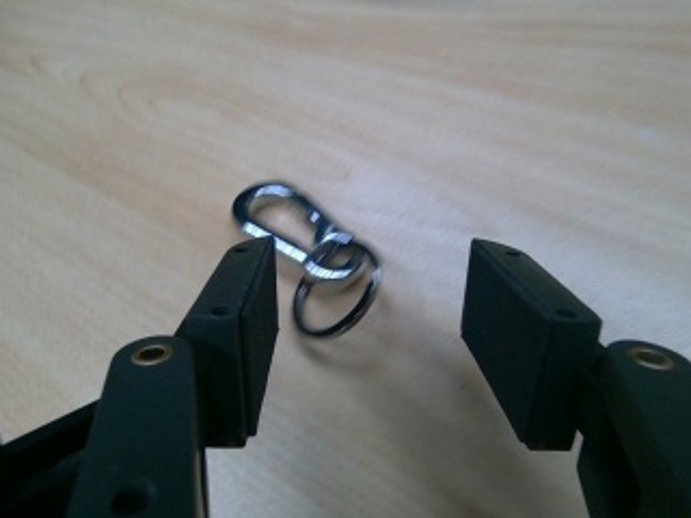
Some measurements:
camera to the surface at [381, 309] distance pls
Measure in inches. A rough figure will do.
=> 5 in.
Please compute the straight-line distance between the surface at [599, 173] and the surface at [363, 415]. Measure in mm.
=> 94 mm.
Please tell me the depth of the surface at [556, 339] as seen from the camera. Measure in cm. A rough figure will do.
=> 7 cm.
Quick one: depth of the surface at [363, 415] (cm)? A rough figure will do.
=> 12 cm.
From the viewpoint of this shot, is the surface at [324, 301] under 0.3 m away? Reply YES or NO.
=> YES.
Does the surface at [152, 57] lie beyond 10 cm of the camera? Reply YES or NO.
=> YES.
